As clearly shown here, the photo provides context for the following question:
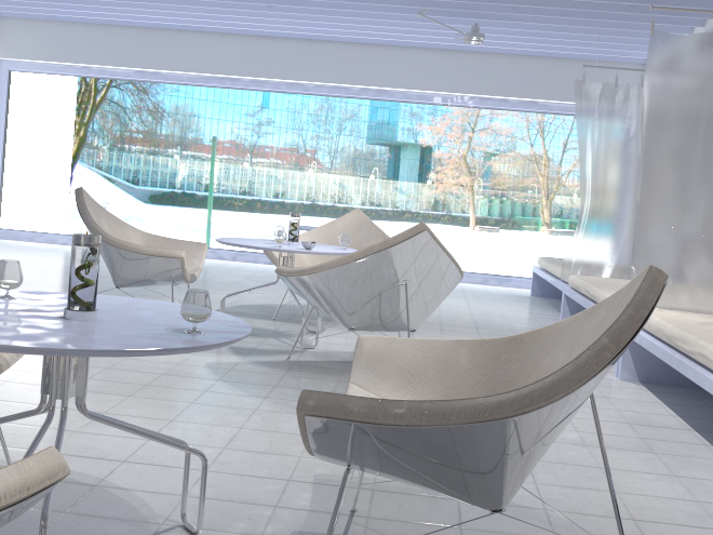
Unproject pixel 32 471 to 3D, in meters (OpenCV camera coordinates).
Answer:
(-0.43, 0.27, 1.27)

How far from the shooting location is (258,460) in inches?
119

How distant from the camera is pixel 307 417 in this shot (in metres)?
1.87

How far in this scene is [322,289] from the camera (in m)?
4.48

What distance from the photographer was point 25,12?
996cm

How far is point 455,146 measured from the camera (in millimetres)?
11858

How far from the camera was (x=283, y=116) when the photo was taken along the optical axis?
12.0m

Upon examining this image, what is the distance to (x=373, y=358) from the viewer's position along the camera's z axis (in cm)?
263

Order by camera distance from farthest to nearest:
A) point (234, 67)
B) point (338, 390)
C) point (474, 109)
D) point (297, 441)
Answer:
point (474, 109), point (234, 67), point (338, 390), point (297, 441)

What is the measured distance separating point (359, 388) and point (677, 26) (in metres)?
6.66

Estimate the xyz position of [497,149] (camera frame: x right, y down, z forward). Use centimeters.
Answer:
(174, -146, 1182)

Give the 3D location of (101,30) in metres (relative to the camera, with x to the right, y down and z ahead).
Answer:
(-2.78, -2.58, 10.29)

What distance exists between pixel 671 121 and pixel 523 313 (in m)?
3.06

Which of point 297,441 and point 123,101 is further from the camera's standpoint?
point 123,101

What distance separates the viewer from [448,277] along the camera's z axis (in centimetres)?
461

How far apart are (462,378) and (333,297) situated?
1.97 m

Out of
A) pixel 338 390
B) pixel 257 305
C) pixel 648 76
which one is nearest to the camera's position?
pixel 338 390

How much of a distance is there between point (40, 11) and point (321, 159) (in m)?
3.79

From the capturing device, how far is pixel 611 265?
728cm

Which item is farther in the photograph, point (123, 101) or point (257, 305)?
point (123, 101)

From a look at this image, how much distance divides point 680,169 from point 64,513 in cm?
378

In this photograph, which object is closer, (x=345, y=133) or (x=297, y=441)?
(x=297, y=441)

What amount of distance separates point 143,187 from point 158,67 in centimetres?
230
